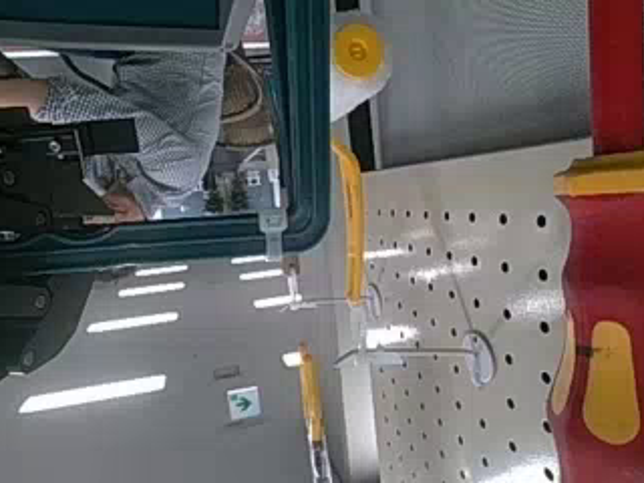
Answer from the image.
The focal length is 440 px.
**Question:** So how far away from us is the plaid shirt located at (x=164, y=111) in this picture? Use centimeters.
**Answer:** 114.5 centimeters

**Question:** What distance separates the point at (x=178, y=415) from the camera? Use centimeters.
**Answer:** 301.9 centimeters

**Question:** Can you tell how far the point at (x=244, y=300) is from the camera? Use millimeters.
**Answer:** 3611 millimeters

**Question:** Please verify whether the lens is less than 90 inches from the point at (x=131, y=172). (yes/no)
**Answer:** Yes

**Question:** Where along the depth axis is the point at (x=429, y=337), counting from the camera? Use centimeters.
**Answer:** 36.5 centimeters

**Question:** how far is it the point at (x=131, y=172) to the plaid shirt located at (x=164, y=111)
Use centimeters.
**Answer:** 19.7 centimeters

